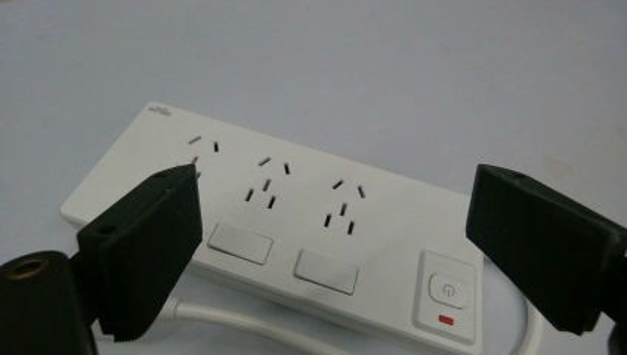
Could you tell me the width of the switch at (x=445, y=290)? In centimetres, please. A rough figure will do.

1 cm, roughly.

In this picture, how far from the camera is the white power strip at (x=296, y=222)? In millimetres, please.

167 mm from the camera.

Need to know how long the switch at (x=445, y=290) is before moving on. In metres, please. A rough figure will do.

It measures roughly 0.02 m.

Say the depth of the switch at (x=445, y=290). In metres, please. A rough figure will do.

0.15 m or so.

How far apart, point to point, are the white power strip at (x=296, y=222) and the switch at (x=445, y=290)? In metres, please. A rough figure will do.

~0.08 m

